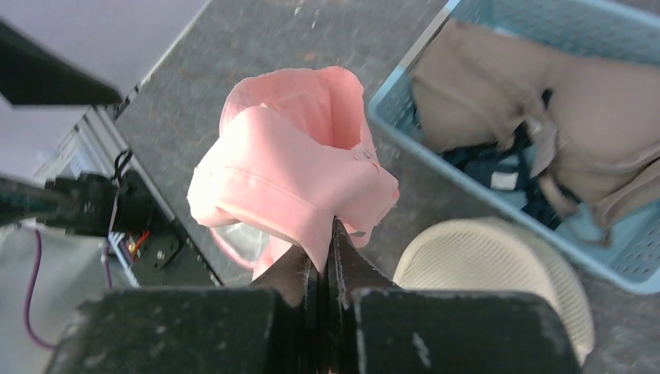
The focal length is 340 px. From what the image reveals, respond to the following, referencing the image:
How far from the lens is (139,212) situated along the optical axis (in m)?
0.531

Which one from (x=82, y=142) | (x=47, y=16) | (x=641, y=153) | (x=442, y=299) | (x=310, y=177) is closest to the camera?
(x=442, y=299)

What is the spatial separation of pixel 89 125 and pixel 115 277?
1.080ft

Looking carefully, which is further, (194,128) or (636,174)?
(194,128)

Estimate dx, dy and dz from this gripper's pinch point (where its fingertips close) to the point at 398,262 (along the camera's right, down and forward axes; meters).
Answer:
(0.086, 0.073, 0.256)

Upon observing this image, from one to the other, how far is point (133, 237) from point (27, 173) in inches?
14.15

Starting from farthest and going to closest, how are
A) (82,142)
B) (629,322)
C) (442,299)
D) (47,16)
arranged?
(82,142), (47,16), (629,322), (442,299)

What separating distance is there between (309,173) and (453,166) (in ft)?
1.007

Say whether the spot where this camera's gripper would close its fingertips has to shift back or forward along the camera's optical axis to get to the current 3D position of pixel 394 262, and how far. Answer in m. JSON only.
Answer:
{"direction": "forward", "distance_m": 0.258}

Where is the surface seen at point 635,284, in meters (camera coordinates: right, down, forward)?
(0.237, 0.074, 0.257)

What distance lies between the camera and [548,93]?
0.350 metres

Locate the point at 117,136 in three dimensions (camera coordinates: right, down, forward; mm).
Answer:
(-408, -99, 645)

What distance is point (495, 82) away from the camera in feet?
1.132

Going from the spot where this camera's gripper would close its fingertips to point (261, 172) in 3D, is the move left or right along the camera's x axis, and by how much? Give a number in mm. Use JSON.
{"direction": "left", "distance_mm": 20}

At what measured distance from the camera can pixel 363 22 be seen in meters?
0.501

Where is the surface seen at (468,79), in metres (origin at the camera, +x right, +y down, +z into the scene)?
(0.148, -0.115, 0.352)

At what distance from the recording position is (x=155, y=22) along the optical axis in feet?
2.197

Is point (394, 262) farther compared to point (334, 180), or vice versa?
point (394, 262)

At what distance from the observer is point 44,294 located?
0.617 m

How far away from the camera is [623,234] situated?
32.6 cm

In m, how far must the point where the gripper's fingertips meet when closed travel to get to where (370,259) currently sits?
0.284

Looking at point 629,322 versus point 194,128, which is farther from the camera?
point 194,128

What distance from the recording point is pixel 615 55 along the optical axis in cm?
34.0

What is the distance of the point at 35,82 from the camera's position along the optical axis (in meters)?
0.217

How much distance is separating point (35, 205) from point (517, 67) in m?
0.414

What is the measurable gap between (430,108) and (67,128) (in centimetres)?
73.4

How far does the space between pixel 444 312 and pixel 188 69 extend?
2.237 feet
